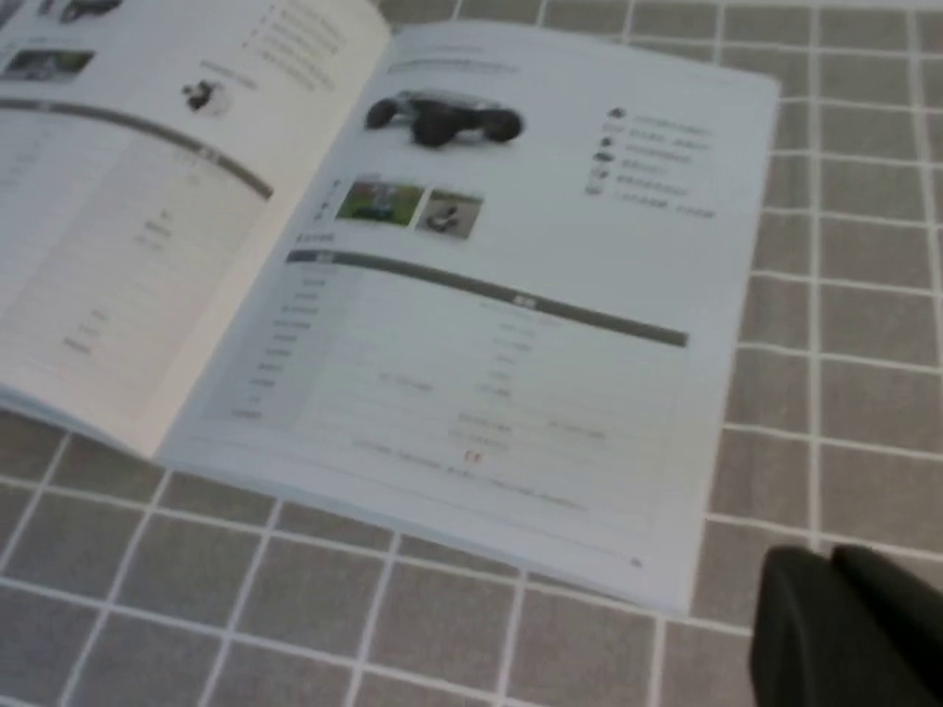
For the log: distance between the printed page at [479, 354] and the booklet at [410, 279]?
=> 0.049 metres.
how wide would u say the printed page at [479, 354] is
=> 0.206 metres.
what depth is the booklet at [410, 279] at
=> 0.385 metres.
Quick one: depth of the printed page at [479, 354]?
=> 0.363 metres.
